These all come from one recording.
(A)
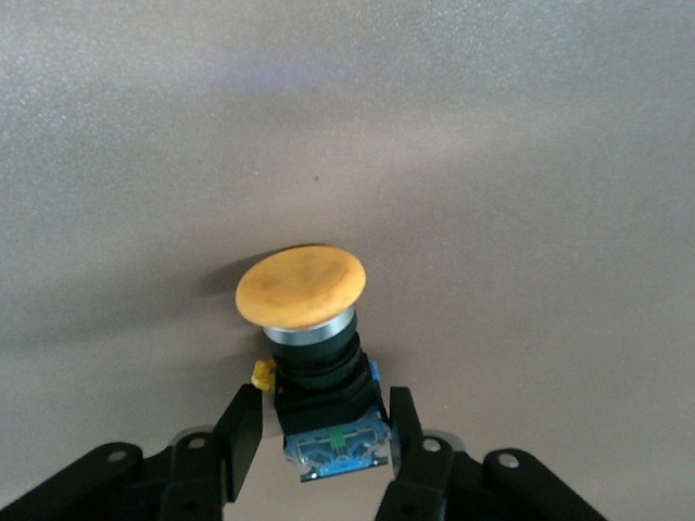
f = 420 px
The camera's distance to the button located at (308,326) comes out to 0.12 meters.
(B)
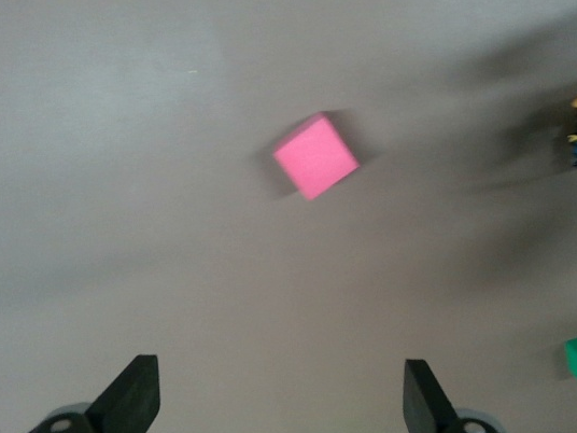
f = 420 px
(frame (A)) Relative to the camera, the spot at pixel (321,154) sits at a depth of 0.13 meters.
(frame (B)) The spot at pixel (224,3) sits 0.41 meters from the camera.
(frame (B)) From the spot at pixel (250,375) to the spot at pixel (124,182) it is 0.30 meters.
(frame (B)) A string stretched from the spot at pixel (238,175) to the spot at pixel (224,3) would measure 0.17 meters.
